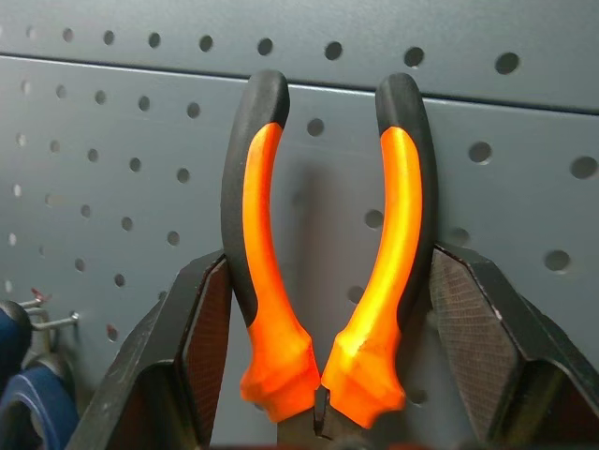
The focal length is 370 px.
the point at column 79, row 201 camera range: 16.4 centimeters
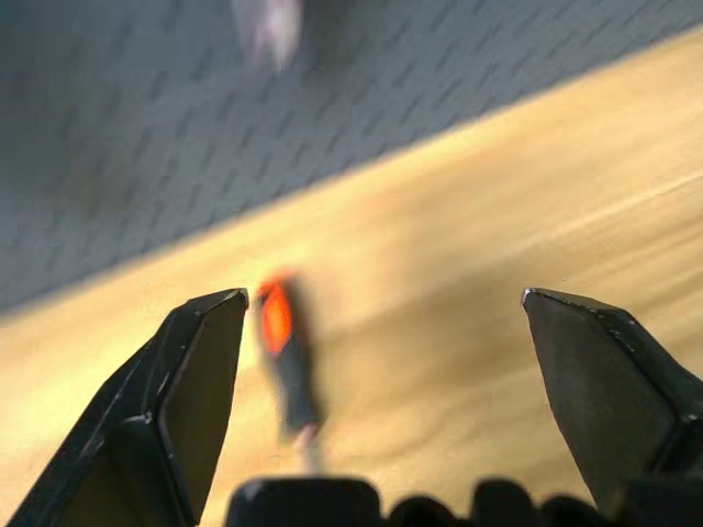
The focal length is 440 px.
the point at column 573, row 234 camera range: 23.3 centimeters
